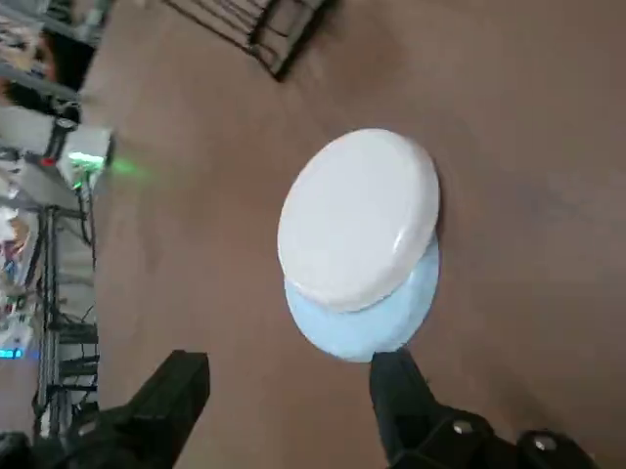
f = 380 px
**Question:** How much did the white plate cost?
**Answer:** Can't tell from the photo.

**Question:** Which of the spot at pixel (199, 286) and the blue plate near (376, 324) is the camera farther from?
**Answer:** the spot at pixel (199, 286)

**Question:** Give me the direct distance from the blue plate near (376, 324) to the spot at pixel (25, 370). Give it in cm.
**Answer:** ~177.4 centimetres

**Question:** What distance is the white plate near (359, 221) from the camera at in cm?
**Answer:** ~31.9 centimetres

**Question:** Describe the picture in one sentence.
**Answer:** A white plate lies overlapping a light blue one on a brown surface, with black gripper fingers in the foreground, part of a dark rack at the top and cluttered equipment on the left.

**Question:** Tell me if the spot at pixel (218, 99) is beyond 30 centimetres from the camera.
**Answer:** yep

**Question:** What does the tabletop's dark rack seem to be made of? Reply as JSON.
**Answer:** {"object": "dark rack", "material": "metal wire"}

